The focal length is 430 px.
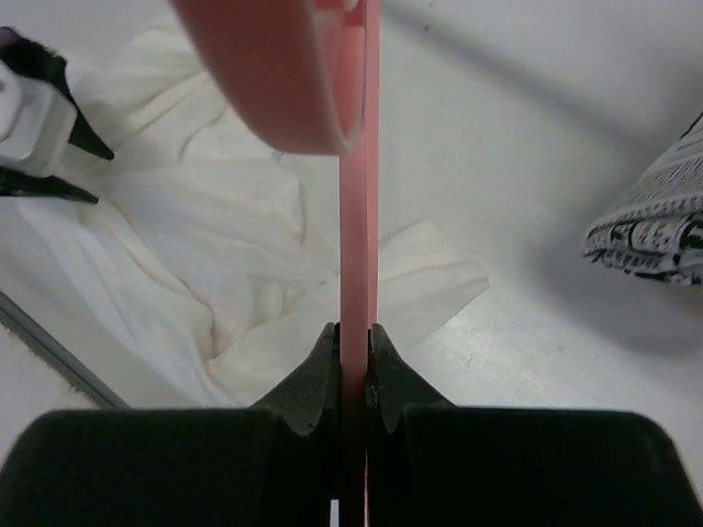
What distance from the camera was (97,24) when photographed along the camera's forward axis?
19.12 inches

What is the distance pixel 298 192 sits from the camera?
42.1 cm

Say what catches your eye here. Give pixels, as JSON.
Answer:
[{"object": "hanger", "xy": [354, 242]}]

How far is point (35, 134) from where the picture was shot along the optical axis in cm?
19.4

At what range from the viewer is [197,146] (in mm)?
412

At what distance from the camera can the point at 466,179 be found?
0.411 meters

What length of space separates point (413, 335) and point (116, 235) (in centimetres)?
29.4

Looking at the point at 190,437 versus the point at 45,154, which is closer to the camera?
the point at 190,437

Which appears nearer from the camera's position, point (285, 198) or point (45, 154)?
point (45, 154)

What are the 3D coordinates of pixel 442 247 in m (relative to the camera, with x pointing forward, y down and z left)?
(0.405, -0.018, -0.080)

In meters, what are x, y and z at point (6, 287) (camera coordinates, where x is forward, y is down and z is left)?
(0.465, 0.022, 0.382)

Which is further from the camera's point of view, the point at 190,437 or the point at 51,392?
the point at 51,392

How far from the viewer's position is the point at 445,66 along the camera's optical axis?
1.401 ft

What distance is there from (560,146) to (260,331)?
0.329 metres

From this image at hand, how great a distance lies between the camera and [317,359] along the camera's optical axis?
10.8 centimetres

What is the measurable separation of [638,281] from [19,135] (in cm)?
44.9

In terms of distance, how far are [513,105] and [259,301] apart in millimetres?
307

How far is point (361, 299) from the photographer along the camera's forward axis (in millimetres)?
105
